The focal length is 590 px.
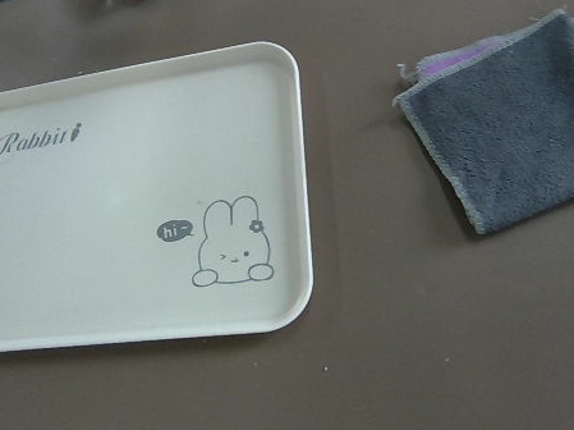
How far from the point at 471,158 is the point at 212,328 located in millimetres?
205

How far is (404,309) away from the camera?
0.378m

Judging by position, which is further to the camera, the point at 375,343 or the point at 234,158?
the point at 234,158

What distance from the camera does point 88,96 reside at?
494mm

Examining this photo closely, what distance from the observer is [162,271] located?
428 millimetres

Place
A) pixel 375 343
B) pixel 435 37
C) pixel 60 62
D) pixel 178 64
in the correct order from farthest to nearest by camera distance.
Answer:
pixel 60 62 > pixel 178 64 > pixel 435 37 > pixel 375 343

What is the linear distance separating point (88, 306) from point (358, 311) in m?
0.198

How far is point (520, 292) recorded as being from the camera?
36.3 cm

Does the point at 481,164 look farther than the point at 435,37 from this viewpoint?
No

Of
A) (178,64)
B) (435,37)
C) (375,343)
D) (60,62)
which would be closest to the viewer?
(375,343)

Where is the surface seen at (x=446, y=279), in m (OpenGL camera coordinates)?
(0.101, -0.041, -0.377)

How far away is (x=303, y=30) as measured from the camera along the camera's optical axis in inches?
18.10

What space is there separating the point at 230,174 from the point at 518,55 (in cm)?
21.7

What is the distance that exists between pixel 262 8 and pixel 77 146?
0.190 m

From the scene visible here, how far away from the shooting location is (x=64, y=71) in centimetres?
51.1

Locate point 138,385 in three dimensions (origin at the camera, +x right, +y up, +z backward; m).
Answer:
(-0.101, -0.116, -0.410)

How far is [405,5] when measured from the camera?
1.450 ft

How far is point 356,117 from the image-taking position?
16.78 inches

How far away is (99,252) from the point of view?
0.448m

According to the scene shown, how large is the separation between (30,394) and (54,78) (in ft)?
0.861

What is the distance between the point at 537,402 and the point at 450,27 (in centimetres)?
25.9

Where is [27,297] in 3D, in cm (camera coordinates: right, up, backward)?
(-19.8, -6.3, -45.3)
